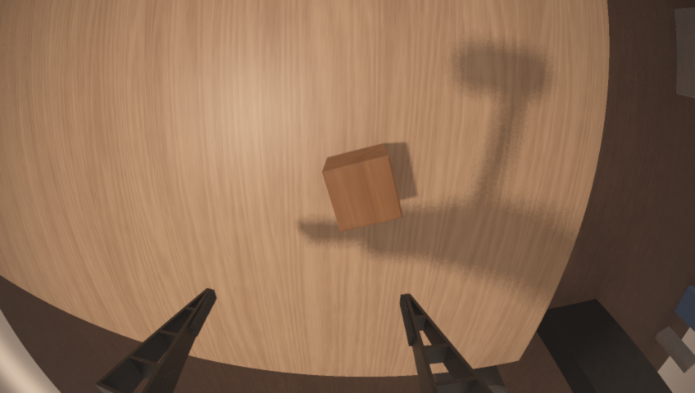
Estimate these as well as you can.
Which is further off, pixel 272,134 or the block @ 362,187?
Pixel 272,134 is further away.
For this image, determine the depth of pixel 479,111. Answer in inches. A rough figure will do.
I'd estimate 7 inches.
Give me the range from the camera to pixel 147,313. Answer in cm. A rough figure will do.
Approximately 26 centimeters.
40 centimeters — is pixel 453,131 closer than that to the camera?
Yes.
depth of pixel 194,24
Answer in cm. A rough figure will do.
16 centimeters or so.
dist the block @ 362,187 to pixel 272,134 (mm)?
I get 76 millimeters.
